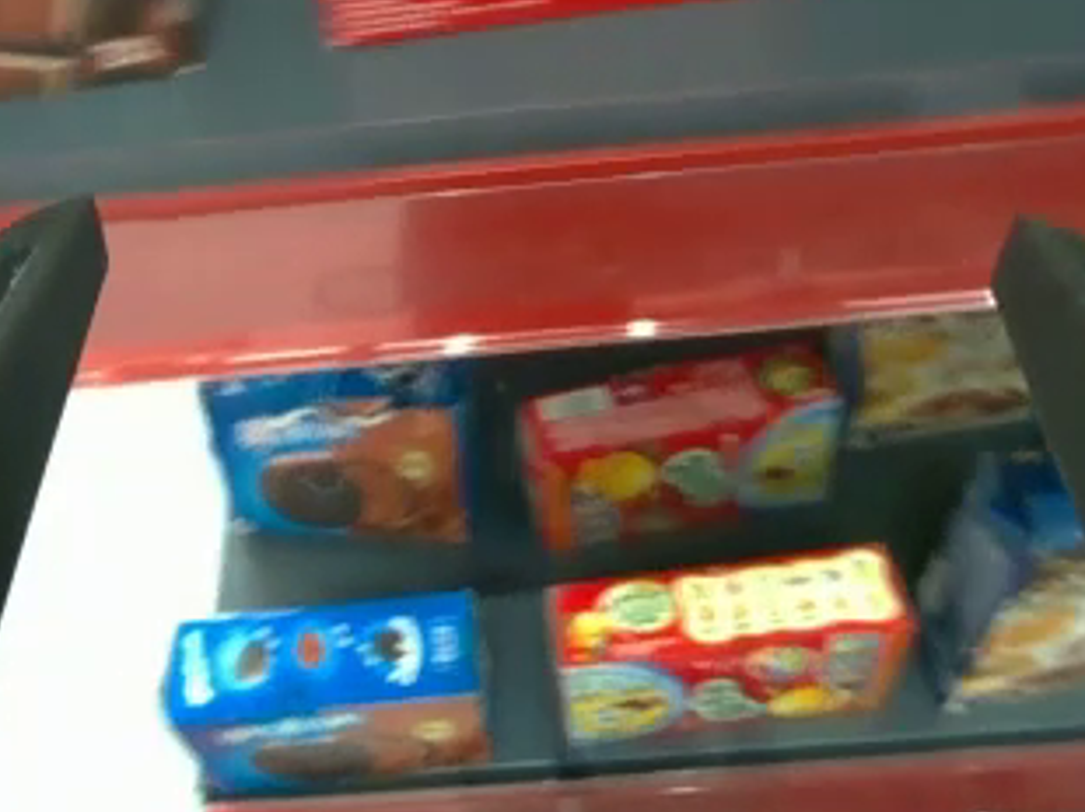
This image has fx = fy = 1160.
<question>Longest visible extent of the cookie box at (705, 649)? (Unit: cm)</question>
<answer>14.6 centimeters.</answer>
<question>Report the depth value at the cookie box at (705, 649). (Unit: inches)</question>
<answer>18.7 inches.</answer>
